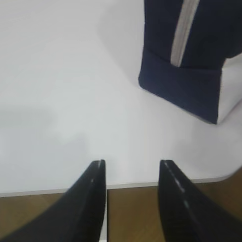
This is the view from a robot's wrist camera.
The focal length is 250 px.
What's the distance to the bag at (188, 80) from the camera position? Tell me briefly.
Looks like 0.278 metres.
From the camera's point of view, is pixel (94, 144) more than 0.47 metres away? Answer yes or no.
No
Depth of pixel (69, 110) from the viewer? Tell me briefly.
Roughly 0.353 metres from the viewpoint.
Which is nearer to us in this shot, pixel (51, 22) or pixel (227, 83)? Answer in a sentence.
Pixel (227, 83) is in front.
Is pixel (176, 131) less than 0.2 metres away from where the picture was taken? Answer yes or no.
No
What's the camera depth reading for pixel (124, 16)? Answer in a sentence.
It's roughly 0.458 metres from the lens.
